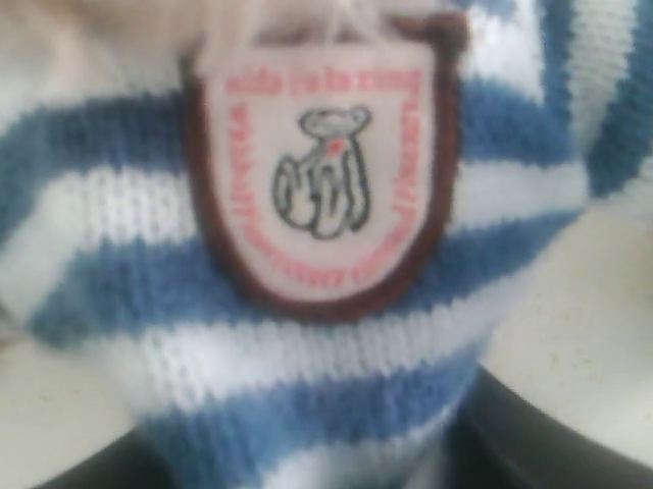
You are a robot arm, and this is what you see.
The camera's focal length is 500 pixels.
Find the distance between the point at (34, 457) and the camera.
Approximately 157 mm.
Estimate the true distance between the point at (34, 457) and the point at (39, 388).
Approximately 23 mm.
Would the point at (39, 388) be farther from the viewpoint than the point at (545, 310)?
No.
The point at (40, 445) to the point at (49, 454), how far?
Approximately 4 mm.
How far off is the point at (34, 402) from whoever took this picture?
Approximately 154 mm.
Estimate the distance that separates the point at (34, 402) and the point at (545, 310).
Approximately 175 mm.
